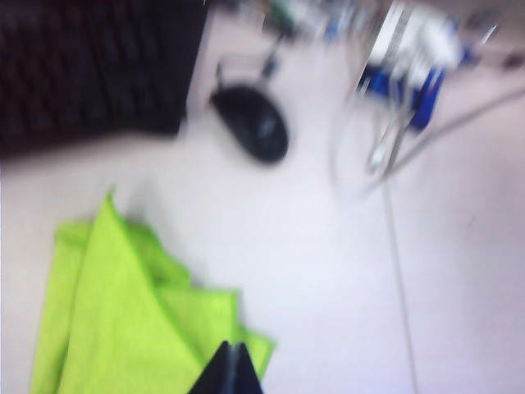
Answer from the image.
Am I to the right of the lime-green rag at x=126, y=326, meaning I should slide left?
yes
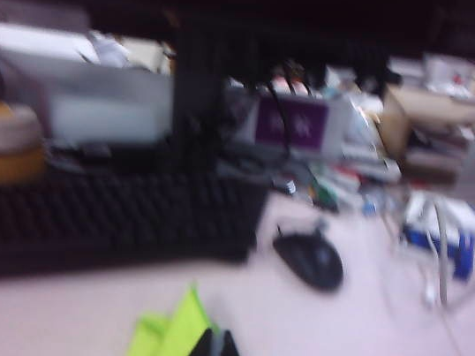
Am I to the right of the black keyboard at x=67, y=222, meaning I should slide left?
yes
